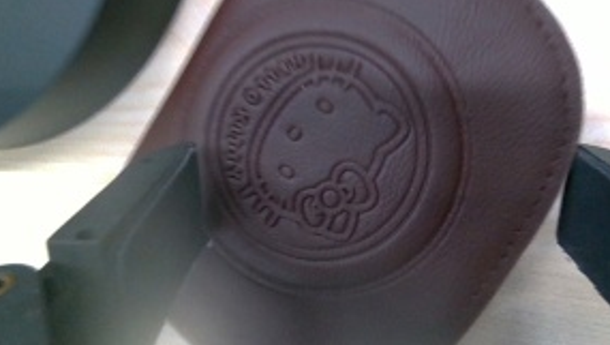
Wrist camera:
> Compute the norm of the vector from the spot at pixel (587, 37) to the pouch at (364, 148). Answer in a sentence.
The spot at pixel (587, 37) and the pouch at (364, 148) sit about 2.5 in from each other.
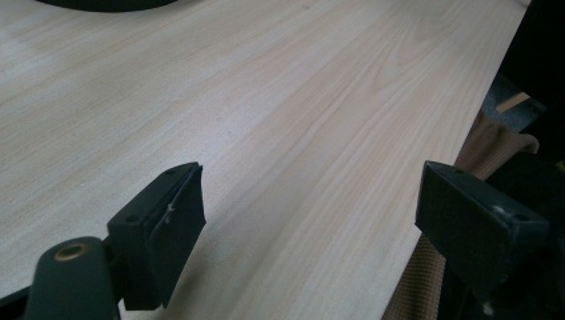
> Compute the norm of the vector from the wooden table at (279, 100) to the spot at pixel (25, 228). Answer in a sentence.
The wooden table at (279, 100) and the spot at pixel (25, 228) sit about 5.1 in from each other.
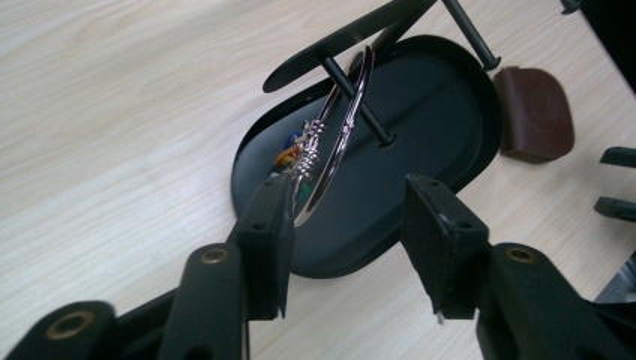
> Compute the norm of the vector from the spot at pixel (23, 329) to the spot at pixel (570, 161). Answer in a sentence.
The spot at pixel (23, 329) and the spot at pixel (570, 161) sit about 21.8 in from each other.
